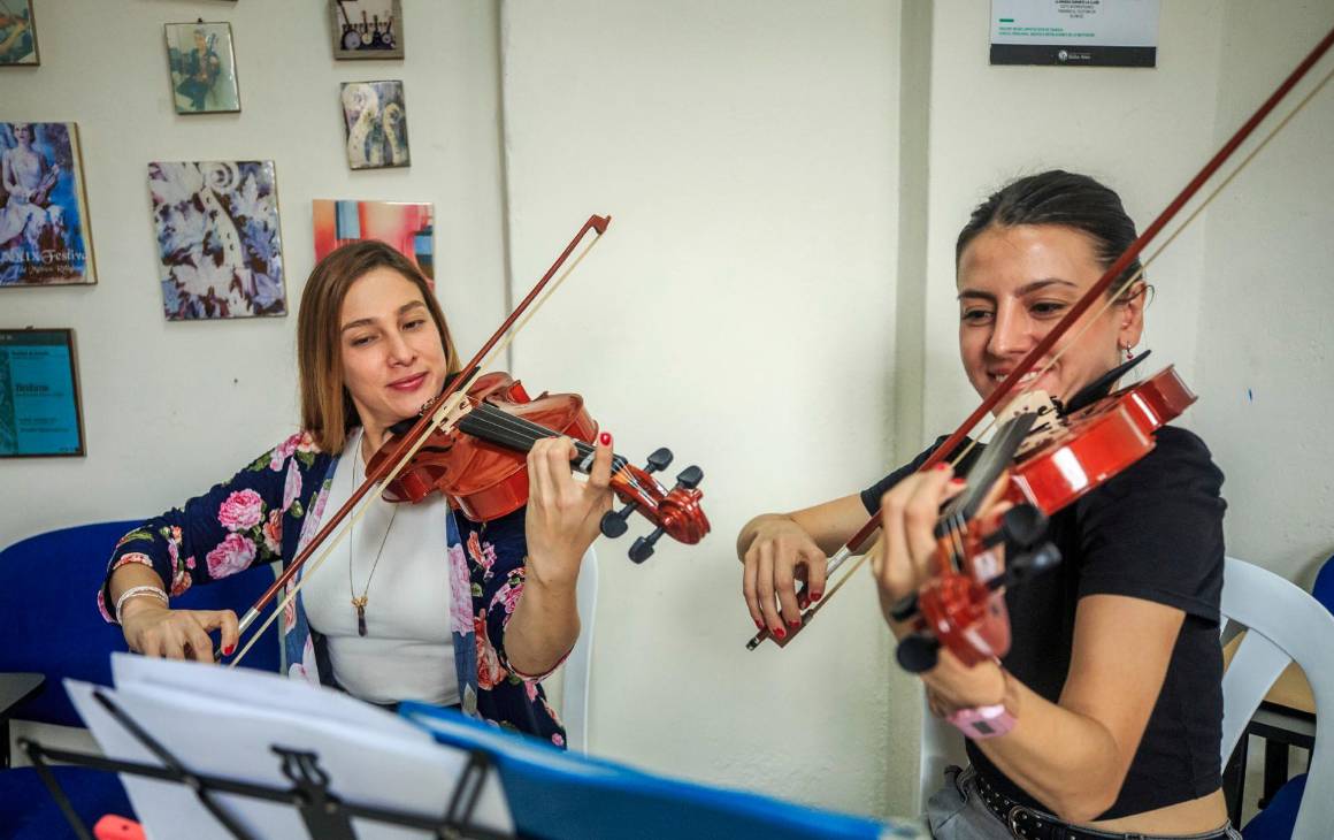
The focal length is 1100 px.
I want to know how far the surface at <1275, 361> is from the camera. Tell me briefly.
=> Around 4.9 ft.
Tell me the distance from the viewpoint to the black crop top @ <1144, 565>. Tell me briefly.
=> Its depth is about 3.0 ft.
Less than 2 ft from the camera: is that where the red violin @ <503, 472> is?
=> no
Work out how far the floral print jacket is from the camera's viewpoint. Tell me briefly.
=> Looks like 4.8 ft.
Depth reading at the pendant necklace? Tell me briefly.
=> Estimated at 4.6 ft.
